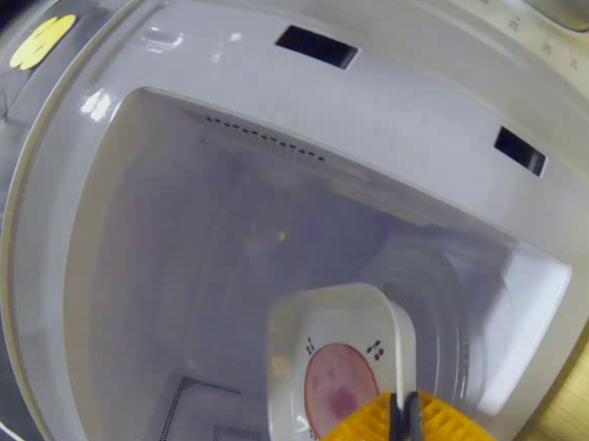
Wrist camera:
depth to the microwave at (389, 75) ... 0.09 m
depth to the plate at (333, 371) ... 0.17 m
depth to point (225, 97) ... 0.09 m
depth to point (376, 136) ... 0.09 m
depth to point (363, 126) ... 0.09 m
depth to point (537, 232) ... 0.10 m
